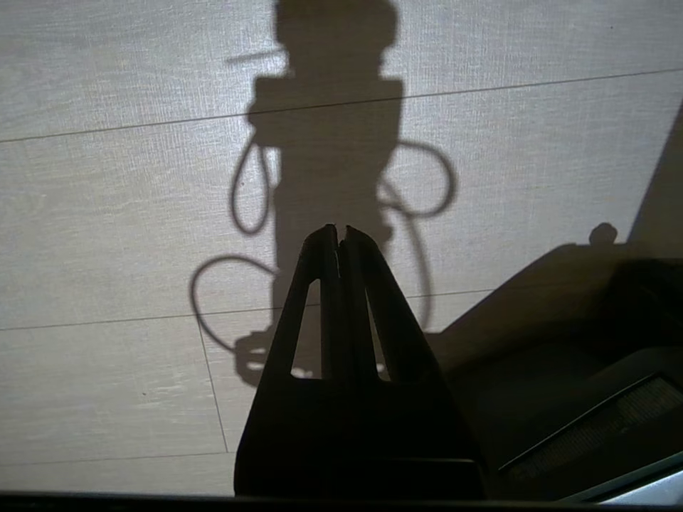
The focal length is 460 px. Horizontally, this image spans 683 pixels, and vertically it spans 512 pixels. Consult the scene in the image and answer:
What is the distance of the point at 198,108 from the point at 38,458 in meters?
0.500

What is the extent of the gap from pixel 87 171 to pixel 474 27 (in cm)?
36.3

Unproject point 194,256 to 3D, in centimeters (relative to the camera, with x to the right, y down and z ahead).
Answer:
(-14.8, 0.0, 45.4)

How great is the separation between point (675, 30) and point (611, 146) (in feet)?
0.318

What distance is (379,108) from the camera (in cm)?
41.3

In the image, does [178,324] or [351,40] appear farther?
[178,324]

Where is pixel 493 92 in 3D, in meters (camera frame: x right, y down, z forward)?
(0.129, -0.141, 0.416)

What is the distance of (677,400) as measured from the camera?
284 mm

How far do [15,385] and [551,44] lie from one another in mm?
657

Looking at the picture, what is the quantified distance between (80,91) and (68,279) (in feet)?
0.624

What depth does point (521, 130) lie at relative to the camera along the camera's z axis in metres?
0.430

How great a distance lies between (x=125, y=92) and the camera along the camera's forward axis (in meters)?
0.391

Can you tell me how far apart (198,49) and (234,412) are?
39.4cm

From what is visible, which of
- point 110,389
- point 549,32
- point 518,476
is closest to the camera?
point 518,476

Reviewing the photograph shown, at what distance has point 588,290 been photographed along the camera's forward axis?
1.631 feet

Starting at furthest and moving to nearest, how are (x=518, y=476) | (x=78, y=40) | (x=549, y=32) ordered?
(x=549, y=32)
(x=78, y=40)
(x=518, y=476)

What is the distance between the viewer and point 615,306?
47.9 cm

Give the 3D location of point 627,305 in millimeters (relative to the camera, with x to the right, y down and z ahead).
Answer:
(262, 46, 454)

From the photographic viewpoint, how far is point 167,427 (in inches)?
21.44

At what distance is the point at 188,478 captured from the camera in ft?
1.908

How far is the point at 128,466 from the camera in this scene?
569mm

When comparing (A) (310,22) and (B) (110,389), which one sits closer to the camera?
(A) (310,22)

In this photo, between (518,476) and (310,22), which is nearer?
(518,476)
